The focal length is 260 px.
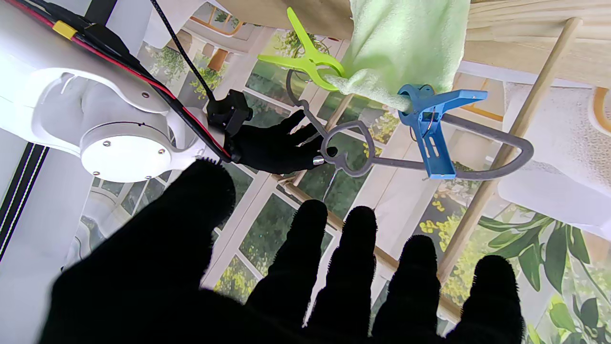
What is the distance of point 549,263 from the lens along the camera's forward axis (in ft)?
1.338

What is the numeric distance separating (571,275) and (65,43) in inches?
27.42

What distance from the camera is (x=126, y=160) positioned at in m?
0.272

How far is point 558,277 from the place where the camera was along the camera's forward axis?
0.400m

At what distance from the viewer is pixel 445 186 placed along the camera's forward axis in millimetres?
493

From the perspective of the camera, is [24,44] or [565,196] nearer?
[24,44]

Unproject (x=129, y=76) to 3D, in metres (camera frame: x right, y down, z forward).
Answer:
(-0.184, -0.097, 0.260)

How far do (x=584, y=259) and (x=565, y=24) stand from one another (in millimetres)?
343

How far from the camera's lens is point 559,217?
41.4 cm

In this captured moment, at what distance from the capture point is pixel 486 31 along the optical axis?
365mm

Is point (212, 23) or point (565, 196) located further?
point (212, 23)

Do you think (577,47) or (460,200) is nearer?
(577,47)

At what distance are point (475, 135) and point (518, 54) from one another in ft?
0.527

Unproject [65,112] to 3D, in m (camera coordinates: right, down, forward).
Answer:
(-0.252, -0.061, 0.263)

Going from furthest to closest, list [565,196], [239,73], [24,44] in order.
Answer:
[239,73], [565,196], [24,44]

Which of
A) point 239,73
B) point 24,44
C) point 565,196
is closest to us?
point 24,44

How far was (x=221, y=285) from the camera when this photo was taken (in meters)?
0.662

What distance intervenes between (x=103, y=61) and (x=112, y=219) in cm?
95.7

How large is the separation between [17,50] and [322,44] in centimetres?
60.4

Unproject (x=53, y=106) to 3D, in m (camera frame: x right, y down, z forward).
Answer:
(-0.255, -0.066, 0.252)

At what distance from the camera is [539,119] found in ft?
1.504

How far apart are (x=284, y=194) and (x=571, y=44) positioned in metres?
0.544

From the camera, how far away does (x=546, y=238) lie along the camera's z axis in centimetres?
41.7
